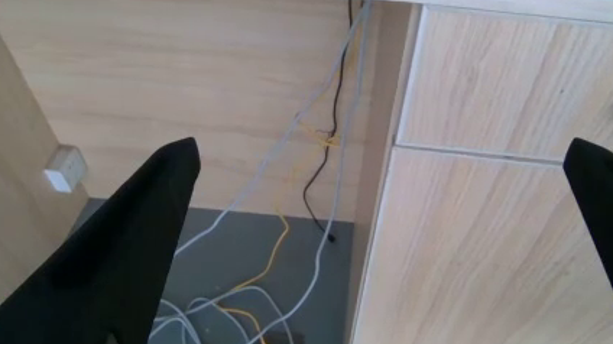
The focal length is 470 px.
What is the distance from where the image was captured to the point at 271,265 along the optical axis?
1.234 meters

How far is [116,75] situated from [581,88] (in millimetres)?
953

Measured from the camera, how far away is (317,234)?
1.273 meters

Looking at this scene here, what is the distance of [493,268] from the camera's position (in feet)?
1.637

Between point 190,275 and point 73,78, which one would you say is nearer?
point 73,78

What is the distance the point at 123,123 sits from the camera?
115.5 cm

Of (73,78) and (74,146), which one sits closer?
(73,78)

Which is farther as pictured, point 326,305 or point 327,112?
point 326,305

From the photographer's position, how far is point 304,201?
1269 mm

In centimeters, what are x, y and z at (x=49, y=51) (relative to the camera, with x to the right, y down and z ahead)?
(-52.0, -24.6, 102.6)

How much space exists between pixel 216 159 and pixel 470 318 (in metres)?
0.768

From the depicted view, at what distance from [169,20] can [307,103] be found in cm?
30.6

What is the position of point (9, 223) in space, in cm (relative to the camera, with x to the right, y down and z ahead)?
(-63.8, 11.1, 109.7)

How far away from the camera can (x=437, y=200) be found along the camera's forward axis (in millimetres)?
425

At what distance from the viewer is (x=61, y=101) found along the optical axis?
113.0cm

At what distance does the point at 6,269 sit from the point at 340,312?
74.4cm

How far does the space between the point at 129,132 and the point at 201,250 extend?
345mm

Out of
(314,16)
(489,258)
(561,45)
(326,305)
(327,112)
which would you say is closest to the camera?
(561,45)

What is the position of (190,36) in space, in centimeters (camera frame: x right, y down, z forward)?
(-22.1, -26.0, 94.7)

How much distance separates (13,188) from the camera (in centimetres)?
109.4

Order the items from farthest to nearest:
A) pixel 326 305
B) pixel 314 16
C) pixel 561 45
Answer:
pixel 326 305
pixel 314 16
pixel 561 45

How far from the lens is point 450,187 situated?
16.16 inches

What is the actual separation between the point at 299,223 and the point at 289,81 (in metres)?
0.452
